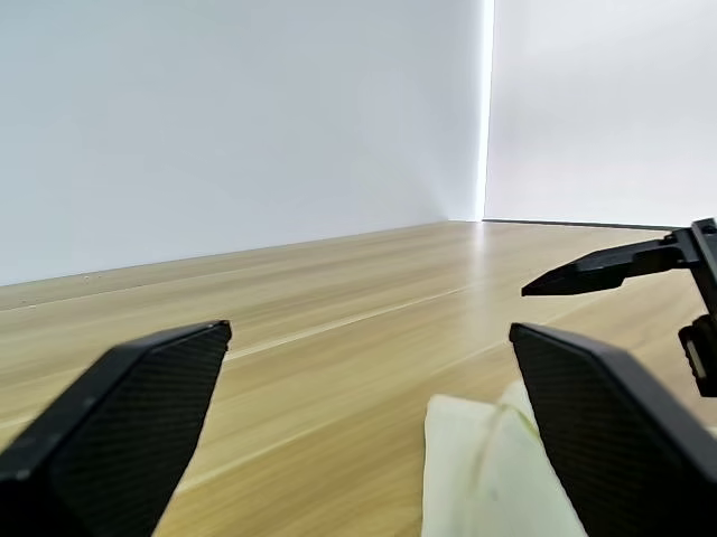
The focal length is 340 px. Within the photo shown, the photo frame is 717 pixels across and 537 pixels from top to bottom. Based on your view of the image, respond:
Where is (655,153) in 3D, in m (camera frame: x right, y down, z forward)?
(0.553, -0.264, 0.641)

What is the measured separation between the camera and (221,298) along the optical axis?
38.7cm

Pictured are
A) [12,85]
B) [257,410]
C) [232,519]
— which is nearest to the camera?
[232,519]

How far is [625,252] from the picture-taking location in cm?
19.1

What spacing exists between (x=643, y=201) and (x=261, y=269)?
2.431 feet

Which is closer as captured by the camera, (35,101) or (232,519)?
(232,519)

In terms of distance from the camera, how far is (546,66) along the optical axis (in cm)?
73.0

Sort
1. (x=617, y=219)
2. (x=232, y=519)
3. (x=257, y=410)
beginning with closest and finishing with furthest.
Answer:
1. (x=232, y=519)
2. (x=257, y=410)
3. (x=617, y=219)

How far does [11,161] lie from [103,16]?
0.227 meters

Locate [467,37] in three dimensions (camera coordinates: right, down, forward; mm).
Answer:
(226, -562, 746)

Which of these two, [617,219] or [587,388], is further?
[617,219]

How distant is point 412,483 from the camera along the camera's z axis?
0.147m

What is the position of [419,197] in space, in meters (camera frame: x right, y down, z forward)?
(0.129, -0.225, 0.799)

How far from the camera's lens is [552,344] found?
0.248ft

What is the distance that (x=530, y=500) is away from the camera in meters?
0.137

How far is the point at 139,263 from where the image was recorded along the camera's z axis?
540 millimetres

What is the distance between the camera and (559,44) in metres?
0.703

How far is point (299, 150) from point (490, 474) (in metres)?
0.604

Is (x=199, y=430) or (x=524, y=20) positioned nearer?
(x=199, y=430)

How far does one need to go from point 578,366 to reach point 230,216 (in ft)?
1.997

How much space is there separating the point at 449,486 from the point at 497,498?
19 millimetres

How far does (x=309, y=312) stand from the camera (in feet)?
1.101

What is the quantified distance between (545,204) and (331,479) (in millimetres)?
836
